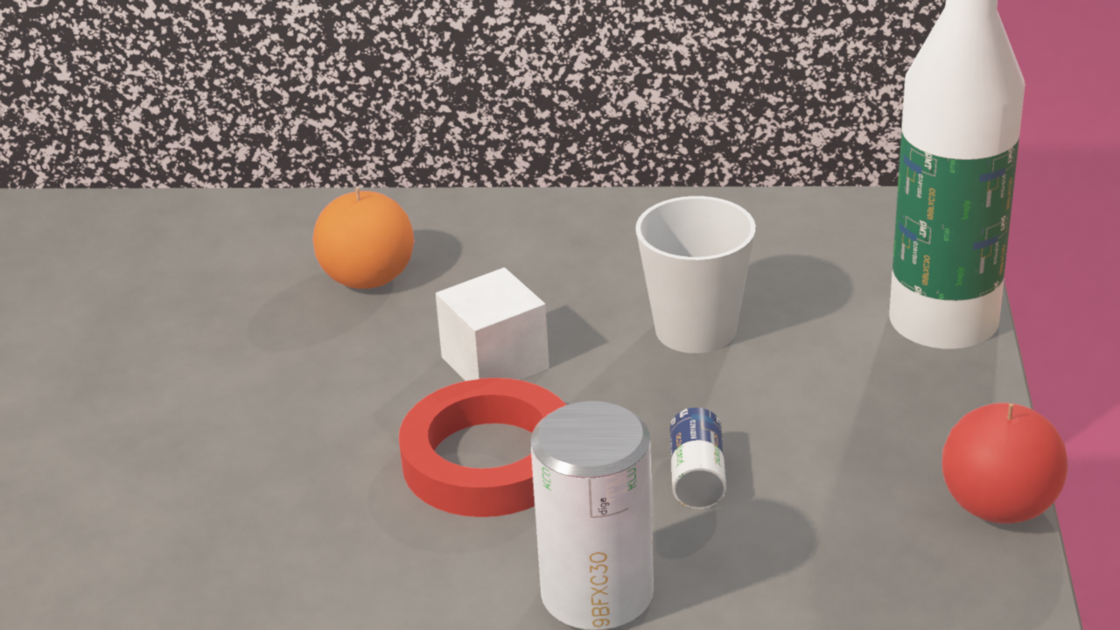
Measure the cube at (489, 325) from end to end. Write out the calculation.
True span ≈ 7.5 cm
Endpoints: (439, 331), (545, 320)
Span in the image = √((545 - 439)² + (331 - 320)²) = 107 px
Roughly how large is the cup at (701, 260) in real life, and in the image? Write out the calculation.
True span ≈ 10.7 cm
Endpoints: (689, 197), (718, 348)
Span in the image = √((718 - 689)² + (348 - 197)²) = 154 px
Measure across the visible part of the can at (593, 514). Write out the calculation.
True span ≈ 6.4 cm
Endpoints: (535, 516), (651, 514)
Span in the image = √((651 - 535)² + (516 - 514)²) = 116 px
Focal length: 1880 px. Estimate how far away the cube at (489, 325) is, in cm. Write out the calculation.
Distance from the camera = focal length · true span / span in the image = 1880 · 7.5 / 107 = 131.8 cm
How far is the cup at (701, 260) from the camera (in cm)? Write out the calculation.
Distance from the camera = focal length · true span / span in the image = 1880 · 10.7 / 154 = 130.6 cm
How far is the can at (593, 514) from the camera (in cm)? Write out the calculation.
Distance from the camera = focal length · true span / span in the image = 1880 · 6.4 / 116 = 103.7 cm
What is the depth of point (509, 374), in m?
1.273
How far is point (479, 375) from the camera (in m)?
1.259
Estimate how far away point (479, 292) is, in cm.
127.4
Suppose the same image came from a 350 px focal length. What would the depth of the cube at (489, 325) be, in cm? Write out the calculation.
Distance from the camera = focal length · true span / span in the image = 350 · 7.5 / 107 = 24.5 cm
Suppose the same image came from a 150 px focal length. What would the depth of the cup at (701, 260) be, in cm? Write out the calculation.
Distance from the camera = focal length · true span / span in the image = 150 · 10.7 / 154 = 10.4 cm
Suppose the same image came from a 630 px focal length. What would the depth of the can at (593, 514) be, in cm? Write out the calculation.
Distance from the camera = focal length · true span / span in the image = 630 · 6.4 / 116 = 34.8 cm
